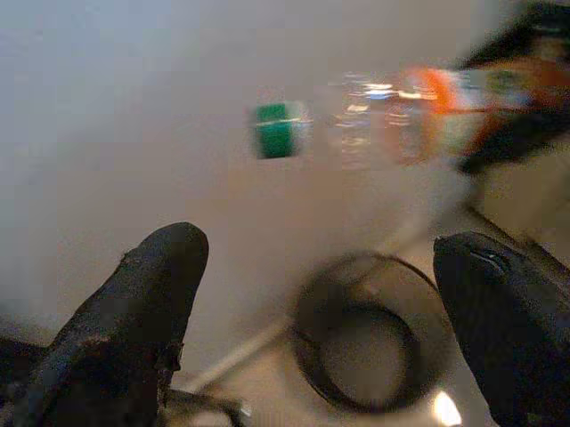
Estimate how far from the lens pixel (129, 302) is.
2.5 inches
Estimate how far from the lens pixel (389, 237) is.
33.6 inches
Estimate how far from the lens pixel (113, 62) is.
10.4 inches
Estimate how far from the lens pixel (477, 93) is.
7.1 inches
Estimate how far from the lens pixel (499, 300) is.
2.8 inches
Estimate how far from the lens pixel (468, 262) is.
3.3 inches
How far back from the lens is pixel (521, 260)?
3.0 inches
